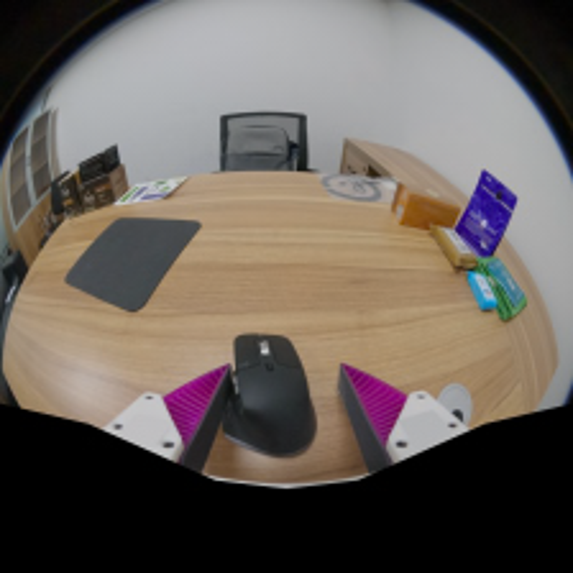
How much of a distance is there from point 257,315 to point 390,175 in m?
0.731

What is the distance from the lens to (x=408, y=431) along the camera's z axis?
0.223 ft

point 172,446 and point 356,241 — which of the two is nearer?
point 172,446

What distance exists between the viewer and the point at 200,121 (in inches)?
48.16

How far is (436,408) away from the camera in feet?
0.259

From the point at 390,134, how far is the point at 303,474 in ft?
6.443

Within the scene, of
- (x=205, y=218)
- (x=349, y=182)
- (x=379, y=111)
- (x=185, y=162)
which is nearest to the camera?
(x=205, y=218)

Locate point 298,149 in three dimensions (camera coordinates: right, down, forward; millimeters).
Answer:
(51, -618, 883)

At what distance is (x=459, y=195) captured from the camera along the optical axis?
0.678 m

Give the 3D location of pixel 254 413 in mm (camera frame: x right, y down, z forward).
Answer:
(-23, 91, 140)

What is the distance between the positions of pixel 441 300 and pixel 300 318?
0.731 feet

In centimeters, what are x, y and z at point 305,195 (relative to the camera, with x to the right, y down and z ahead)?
(4.2, -19.8, 46.6)

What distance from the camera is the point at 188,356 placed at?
21.2 centimetres

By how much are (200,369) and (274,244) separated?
0.213 meters

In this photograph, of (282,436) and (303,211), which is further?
(303,211)

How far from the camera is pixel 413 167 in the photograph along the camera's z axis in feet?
2.693

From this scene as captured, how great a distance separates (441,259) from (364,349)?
0.883ft

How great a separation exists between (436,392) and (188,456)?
0.250 m

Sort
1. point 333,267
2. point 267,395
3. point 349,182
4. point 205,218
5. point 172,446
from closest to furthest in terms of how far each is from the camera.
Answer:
point 172,446
point 267,395
point 333,267
point 205,218
point 349,182

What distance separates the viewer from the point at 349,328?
247 millimetres

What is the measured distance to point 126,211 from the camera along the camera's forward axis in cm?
42.2

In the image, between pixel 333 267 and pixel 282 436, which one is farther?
pixel 333 267

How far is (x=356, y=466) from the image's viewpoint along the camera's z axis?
14.3cm
